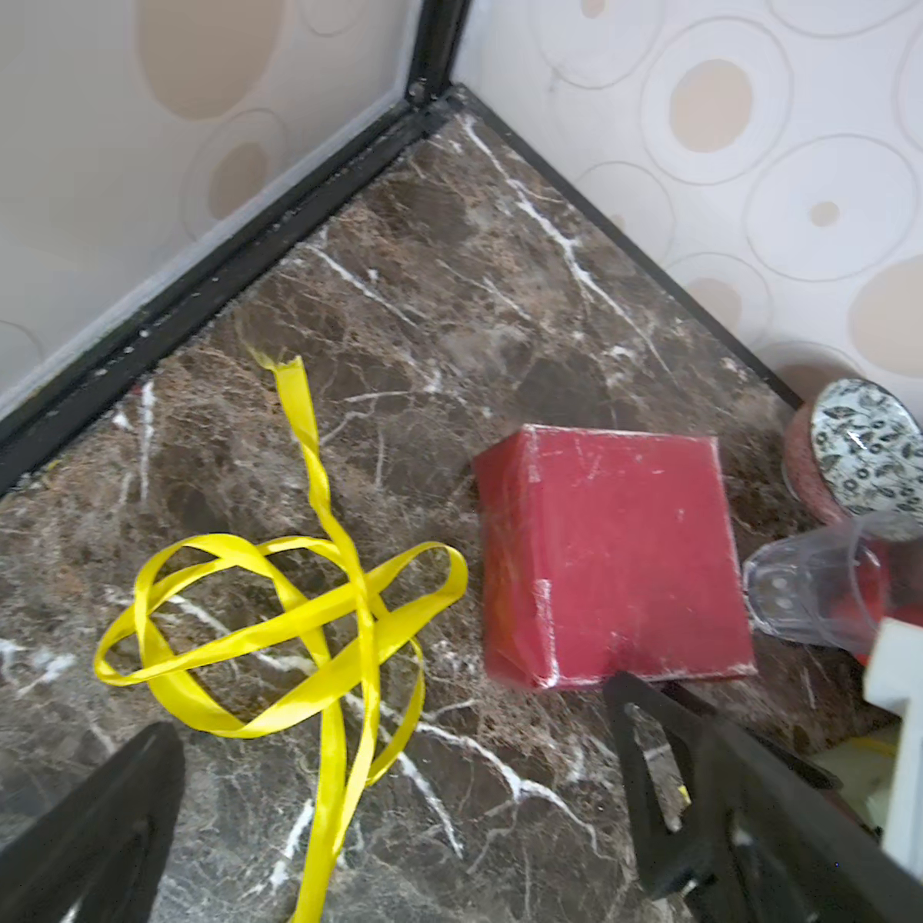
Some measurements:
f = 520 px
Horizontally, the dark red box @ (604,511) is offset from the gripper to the right.
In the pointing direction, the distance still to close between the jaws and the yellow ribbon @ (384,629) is 0.16 meters.
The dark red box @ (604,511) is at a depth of 0.29 meters.
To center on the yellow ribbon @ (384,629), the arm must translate left.
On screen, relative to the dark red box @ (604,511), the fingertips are lower.
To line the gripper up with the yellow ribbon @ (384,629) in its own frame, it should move 0.03 meters left and 0.13 meters down.
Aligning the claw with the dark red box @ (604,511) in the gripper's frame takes 0.09 meters right and 0.06 meters down.
